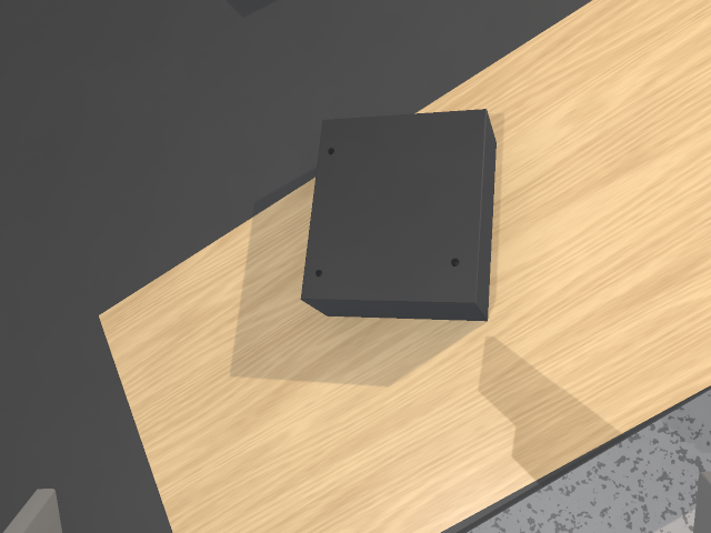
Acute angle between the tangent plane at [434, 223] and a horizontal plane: 0°
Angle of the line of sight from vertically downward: 25°
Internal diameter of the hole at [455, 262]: 0.5 cm
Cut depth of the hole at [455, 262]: 0.7 cm
